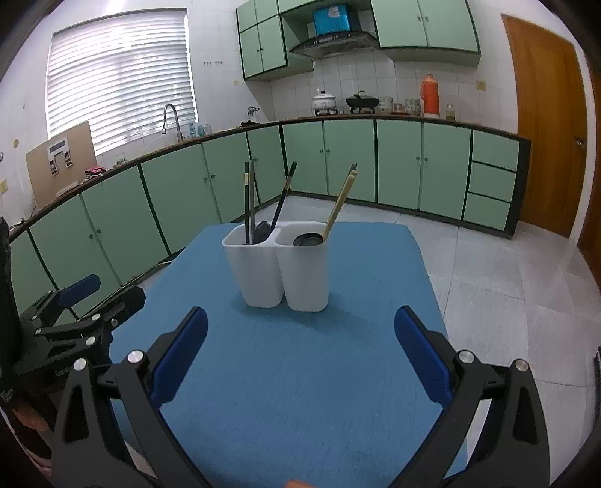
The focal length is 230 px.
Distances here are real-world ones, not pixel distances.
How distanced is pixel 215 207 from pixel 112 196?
789 mm

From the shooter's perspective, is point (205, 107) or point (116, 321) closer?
point (116, 321)

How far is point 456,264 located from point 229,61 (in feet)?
8.90

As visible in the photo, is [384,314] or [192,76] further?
[192,76]

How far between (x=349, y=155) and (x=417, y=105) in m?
0.70

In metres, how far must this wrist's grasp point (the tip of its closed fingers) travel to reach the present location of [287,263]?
0.17

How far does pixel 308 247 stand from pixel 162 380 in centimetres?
23.1

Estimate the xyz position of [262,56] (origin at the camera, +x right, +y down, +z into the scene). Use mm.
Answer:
(-399, -1900, 1707)

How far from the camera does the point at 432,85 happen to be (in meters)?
1.10

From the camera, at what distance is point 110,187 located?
97.1 centimetres

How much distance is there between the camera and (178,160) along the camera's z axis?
1.29 meters

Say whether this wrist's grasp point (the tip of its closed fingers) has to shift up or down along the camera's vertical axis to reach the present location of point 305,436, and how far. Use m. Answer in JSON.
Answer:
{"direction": "down", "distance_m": 0.166}

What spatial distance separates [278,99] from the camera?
7.719 feet

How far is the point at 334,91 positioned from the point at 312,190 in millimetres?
1086

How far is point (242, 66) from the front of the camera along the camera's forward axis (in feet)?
6.21

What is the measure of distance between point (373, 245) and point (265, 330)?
0.29 m

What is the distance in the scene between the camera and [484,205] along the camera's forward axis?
4.050 ft

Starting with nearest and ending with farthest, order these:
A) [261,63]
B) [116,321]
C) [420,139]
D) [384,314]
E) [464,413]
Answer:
[464,413] → [116,321] → [384,314] → [420,139] → [261,63]

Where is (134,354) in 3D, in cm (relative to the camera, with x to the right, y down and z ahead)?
(-6.3, 4.0, 6.2)

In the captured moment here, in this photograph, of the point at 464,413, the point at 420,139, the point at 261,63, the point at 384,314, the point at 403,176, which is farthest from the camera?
the point at 261,63

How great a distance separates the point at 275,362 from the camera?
0.27 metres

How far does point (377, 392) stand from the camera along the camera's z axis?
21.9cm

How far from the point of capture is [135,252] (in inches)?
47.80

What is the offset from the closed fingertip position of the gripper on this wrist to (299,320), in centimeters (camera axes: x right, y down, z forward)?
(-0.6, 7.3, 20.2)

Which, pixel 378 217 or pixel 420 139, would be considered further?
pixel 378 217

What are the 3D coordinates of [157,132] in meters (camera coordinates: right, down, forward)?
(-1.228, -0.971, 1.502)

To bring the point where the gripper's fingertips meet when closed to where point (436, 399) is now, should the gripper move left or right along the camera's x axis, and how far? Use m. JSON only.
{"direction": "right", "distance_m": 0.049}
